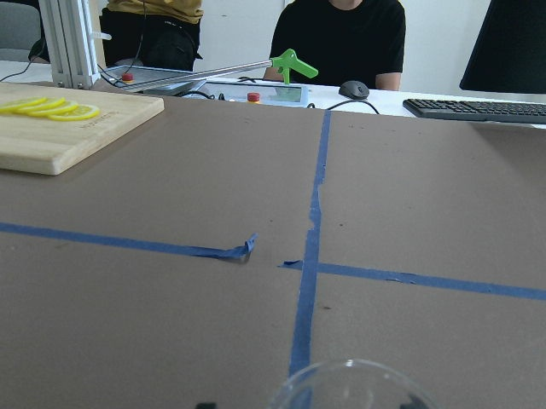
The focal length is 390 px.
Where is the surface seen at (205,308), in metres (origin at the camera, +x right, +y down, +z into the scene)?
(-0.039, 0.060, 0.224)

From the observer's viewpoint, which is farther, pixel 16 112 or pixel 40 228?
pixel 16 112

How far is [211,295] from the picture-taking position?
0.766 feet

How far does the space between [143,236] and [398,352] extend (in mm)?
186

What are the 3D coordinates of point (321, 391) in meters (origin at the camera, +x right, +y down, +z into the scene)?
(0.022, 0.087, 0.181)

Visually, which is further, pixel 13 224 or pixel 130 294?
pixel 13 224

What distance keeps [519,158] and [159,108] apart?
1.518 ft

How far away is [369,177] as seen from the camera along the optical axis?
1.303 feet

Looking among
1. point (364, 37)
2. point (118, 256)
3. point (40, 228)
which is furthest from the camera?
point (364, 37)

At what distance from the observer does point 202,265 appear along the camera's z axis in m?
0.258

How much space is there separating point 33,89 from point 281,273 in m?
0.511

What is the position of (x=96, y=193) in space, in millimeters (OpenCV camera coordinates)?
(-151, -8, 336)

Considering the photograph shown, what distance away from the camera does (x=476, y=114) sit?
973 millimetres

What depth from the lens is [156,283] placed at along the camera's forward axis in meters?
0.241

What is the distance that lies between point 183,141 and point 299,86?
69.4 cm

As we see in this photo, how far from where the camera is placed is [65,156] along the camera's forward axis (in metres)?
0.366

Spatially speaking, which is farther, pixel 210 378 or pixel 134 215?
pixel 134 215

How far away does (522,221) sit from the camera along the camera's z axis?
333 millimetres

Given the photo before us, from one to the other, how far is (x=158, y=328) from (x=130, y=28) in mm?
1657

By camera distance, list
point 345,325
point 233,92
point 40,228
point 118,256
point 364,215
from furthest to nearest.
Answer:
point 233,92
point 364,215
point 40,228
point 118,256
point 345,325

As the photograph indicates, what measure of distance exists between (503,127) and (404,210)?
345 mm

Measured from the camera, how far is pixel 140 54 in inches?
62.10

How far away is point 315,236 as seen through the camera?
0.973 ft
